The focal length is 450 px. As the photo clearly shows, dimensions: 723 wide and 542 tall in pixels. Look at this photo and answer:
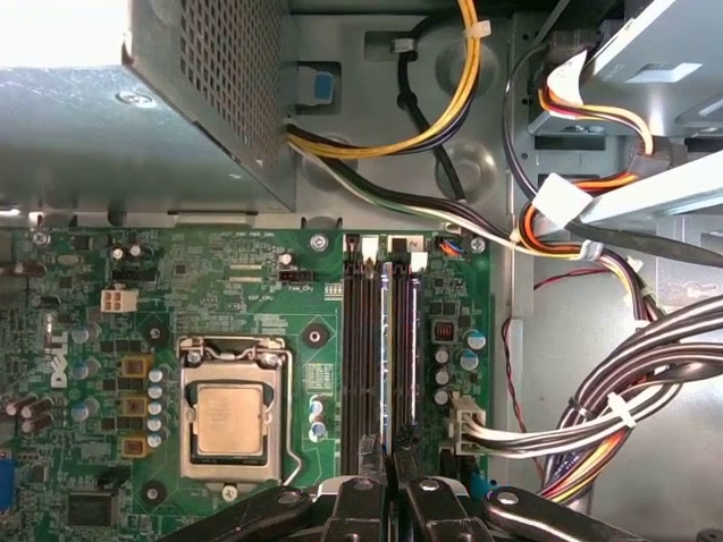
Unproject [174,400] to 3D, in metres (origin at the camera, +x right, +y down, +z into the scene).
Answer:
(-0.087, 0.060, 0.206)

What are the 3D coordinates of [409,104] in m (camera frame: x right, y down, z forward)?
(0.023, -0.081, 0.221)

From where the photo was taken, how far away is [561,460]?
0.162 metres

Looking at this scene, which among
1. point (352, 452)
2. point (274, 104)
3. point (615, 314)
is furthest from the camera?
point (615, 314)

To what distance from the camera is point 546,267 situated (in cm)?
22.0

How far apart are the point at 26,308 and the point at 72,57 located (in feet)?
0.629

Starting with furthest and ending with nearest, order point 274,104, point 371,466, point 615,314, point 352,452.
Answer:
point 615,314, point 352,452, point 274,104, point 371,466

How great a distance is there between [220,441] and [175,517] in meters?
0.045

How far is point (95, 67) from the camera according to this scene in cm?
7.0

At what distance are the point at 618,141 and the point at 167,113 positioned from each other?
0.680 feet

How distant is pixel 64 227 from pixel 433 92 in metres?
0.193

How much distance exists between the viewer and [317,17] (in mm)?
225

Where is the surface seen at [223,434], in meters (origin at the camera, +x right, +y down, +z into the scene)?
(-0.063, 0.075, 0.203)

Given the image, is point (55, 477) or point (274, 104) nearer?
point (274, 104)

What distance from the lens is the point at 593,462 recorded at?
154 mm

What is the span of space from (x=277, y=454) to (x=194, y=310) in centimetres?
7.7

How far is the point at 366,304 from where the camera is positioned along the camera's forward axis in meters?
0.202

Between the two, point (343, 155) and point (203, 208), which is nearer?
point (343, 155)

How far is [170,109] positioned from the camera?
0.087m

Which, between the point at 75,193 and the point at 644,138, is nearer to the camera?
the point at 644,138

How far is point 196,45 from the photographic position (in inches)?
3.77

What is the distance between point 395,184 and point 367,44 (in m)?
0.071

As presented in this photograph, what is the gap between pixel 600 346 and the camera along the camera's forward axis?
0.222 m
